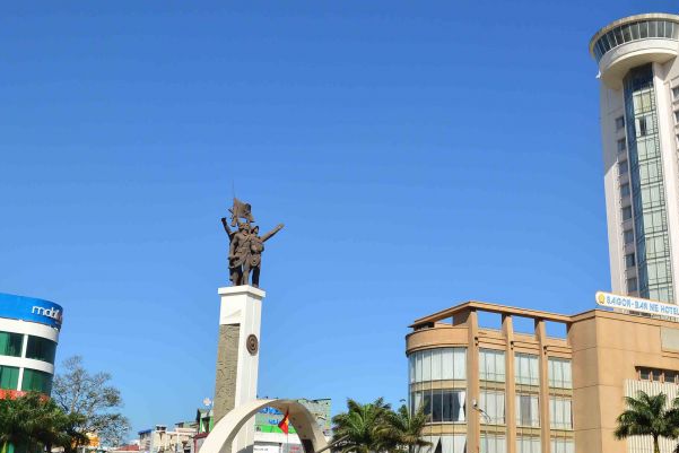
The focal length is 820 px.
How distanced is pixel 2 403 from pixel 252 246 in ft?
124

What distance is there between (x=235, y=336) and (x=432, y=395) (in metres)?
34.9

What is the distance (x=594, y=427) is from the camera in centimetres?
6930

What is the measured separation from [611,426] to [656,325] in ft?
38.4

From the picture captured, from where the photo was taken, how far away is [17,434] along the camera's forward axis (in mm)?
66982

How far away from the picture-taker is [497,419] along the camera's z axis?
68.9m

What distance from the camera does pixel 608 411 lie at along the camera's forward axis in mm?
69027

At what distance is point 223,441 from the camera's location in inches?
1350

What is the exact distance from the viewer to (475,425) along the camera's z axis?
222 feet

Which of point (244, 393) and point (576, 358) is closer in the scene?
point (244, 393)

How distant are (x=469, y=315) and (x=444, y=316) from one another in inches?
140

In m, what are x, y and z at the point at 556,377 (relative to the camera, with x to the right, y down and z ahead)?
(19.38, 13.55, 72.78)

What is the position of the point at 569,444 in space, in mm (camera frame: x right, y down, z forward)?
(20184, 19116, 71276)

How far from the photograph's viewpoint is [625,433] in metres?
59.7

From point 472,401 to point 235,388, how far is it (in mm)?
34977

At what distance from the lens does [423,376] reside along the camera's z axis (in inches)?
2794

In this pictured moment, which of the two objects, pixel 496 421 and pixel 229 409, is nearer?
pixel 229 409

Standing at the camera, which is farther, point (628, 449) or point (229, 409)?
point (628, 449)

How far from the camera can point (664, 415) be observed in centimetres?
5956

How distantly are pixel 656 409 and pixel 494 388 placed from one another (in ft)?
47.2

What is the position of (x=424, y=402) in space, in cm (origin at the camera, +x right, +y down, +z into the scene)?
(727, 1510, 7002)
